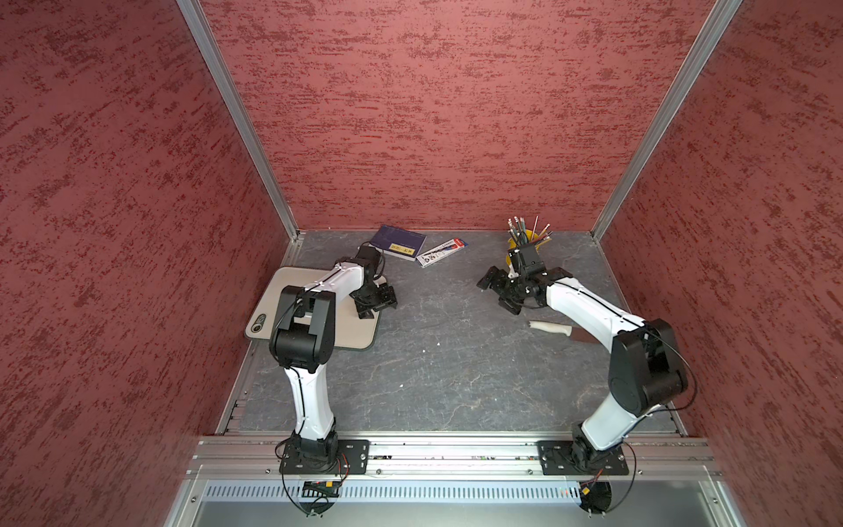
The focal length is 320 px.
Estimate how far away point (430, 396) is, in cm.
85.1
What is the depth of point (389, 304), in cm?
90.7
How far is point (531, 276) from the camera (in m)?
0.680
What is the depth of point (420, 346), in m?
0.939
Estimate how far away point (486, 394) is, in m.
0.854
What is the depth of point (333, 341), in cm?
59.0
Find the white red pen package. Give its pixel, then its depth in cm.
(449, 247), 116.2 cm
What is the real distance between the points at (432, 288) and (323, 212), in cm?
51.7
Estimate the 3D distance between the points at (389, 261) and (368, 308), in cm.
28.8
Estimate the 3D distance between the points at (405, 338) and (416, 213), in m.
0.486
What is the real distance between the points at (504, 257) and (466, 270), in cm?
14.9
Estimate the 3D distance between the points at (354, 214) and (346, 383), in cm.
61.9
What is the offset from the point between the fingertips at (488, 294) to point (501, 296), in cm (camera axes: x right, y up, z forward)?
1.3, 0.5, -10.2
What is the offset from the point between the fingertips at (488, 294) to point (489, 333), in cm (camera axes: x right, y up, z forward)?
1.1, -12.4, 4.6
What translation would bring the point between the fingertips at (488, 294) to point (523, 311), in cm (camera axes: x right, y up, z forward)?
12.5, -6.5, 9.0
